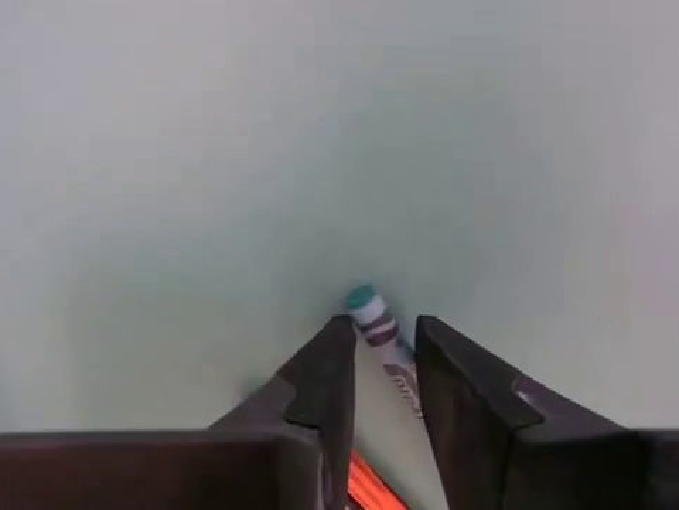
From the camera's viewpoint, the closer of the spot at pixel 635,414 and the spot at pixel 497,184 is the spot at pixel 497,184.
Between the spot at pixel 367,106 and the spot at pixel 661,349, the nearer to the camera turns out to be the spot at pixel 367,106.
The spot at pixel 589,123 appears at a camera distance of 11.7 cm.
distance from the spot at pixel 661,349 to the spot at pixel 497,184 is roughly 7.4 cm
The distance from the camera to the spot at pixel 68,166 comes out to 10.6 cm.
